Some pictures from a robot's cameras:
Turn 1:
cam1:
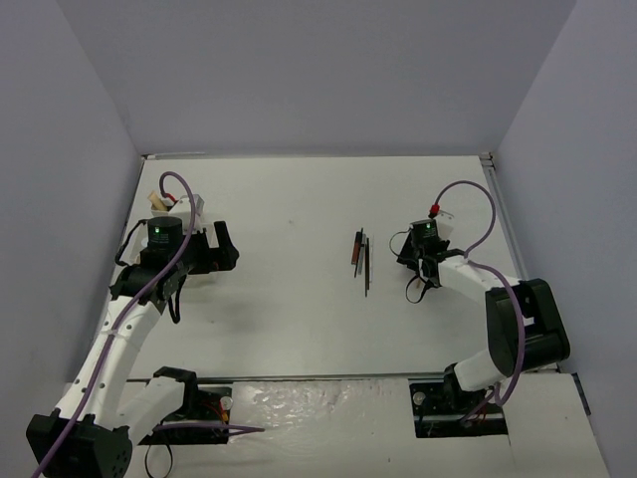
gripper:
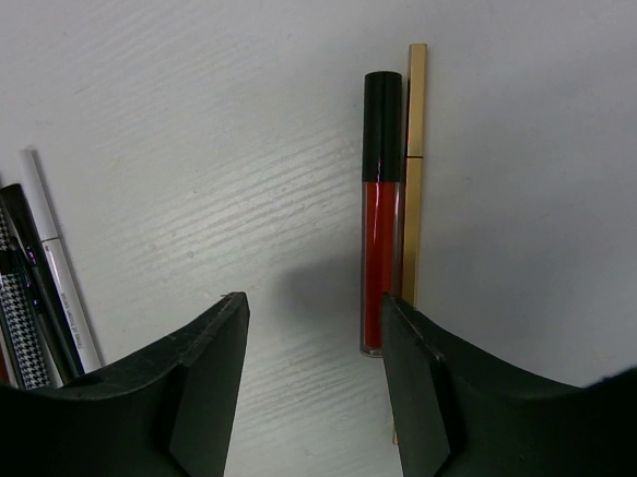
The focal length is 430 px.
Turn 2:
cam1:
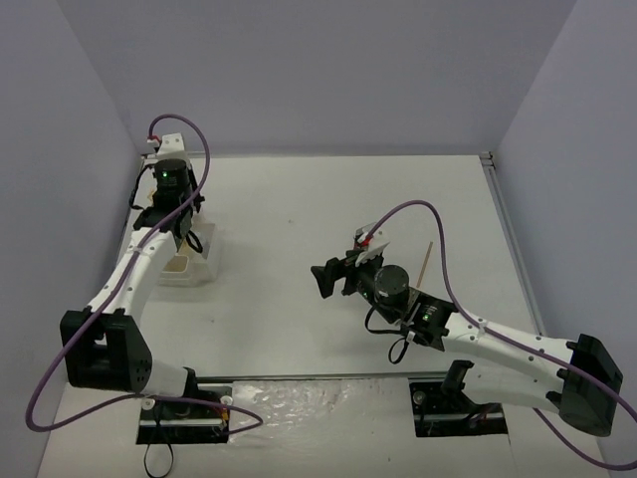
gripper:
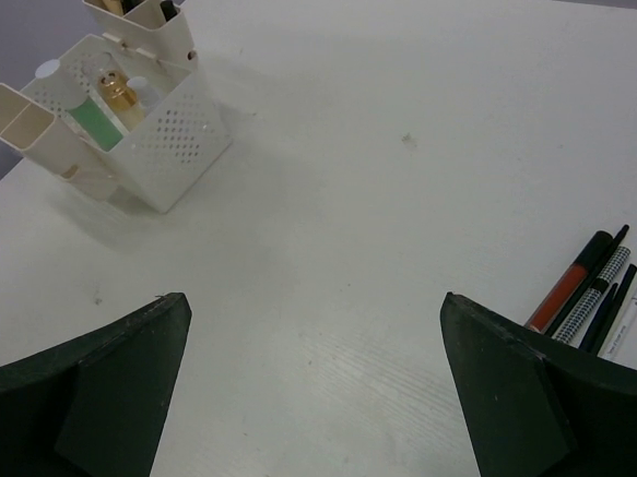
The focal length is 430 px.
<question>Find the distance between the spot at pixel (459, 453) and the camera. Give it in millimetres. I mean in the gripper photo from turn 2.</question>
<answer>290 mm, roughly.</answer>
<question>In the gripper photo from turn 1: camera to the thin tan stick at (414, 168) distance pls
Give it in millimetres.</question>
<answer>157 mm or so.</answer>
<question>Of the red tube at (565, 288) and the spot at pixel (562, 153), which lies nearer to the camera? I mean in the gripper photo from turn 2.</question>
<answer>The closer one is the red tube at (565, 288).</answer>
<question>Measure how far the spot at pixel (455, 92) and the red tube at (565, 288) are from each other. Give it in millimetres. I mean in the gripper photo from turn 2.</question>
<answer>The distance is about 243 mm.</answer>
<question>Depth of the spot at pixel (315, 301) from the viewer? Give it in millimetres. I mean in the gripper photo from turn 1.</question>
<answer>Close to 171 mm.</answer>
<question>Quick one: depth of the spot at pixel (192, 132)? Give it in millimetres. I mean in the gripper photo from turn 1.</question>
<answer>That's 171 mm.</answer>
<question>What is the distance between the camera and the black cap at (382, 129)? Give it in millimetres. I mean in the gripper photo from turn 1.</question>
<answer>It's roughly 152 mm from the lens.</answer>
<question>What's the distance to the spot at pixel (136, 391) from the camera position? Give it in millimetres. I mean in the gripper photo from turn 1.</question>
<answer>Around 63 mm.</answer>
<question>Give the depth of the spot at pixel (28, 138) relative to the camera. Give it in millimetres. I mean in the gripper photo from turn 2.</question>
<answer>399 mm.</answer>
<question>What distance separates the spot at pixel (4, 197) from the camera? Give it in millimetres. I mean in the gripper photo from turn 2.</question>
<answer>Close to 546 mm.</answer>
